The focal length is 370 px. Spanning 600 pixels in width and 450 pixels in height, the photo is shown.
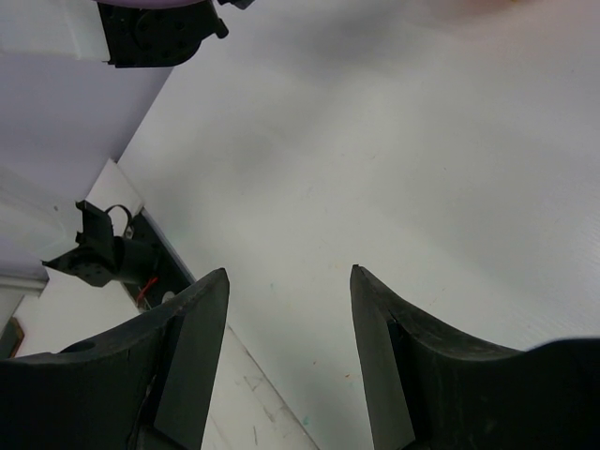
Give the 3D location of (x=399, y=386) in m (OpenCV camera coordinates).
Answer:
(0.020, 0.032, 0.074)

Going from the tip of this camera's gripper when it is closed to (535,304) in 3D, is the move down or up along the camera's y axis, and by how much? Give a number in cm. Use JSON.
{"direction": "down", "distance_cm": 3.9}

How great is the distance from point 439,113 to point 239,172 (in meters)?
0.263

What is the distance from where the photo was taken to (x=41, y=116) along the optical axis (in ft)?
2.014

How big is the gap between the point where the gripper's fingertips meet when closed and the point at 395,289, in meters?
0.216

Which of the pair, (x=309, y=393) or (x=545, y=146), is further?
(x=309, y=393)

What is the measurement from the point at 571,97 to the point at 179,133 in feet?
1.721

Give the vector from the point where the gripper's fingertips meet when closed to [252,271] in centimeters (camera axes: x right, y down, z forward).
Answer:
(-5.4, 3.3, 29.6)

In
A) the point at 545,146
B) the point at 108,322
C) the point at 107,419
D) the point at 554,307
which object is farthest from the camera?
the point at 108,322

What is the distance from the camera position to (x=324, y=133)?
1.427ft

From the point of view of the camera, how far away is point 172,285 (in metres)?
0.511

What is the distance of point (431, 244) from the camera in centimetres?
33.3

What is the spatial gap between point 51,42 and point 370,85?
0.987 ft

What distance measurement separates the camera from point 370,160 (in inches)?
15.38

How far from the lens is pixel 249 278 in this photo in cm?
44.4

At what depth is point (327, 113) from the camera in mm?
441

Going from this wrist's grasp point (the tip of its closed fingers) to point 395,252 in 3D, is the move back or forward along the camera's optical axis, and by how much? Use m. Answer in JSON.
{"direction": "forward", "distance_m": 0.201}

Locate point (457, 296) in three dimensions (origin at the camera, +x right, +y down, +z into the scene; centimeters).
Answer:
(13.0, 5.8, 31.0)

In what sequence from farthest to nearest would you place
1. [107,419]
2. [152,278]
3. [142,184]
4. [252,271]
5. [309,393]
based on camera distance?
[142,184] > [152,278] > [252,271] > [309,393] > [107,419]

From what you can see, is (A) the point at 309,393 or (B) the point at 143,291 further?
(B) the point at 143,291

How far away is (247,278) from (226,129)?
0.230 meters

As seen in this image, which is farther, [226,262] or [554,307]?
[226,262]

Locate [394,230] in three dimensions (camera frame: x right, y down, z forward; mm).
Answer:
(89, 2, 357)

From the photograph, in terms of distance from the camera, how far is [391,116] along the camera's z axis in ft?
1.280

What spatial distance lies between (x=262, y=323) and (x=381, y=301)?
1.090 feet

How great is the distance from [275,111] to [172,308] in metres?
0.431

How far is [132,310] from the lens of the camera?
559mm
